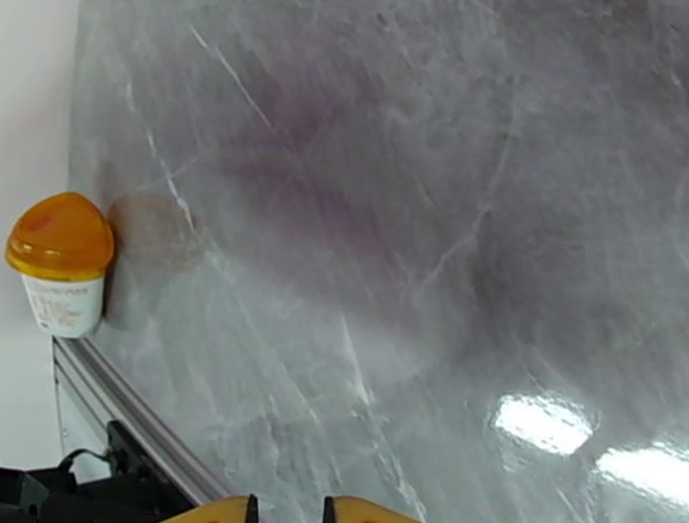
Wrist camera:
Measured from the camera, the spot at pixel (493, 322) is 21.9 centimetres away.
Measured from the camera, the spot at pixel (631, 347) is 17.7 centimetres away.
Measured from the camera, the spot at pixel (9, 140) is 58.2 centimetres away.
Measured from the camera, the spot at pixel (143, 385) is 47.2 centimetres away.
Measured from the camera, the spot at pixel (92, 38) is 51.2 centimetres away.
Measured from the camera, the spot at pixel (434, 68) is 22.6 centimetres away.
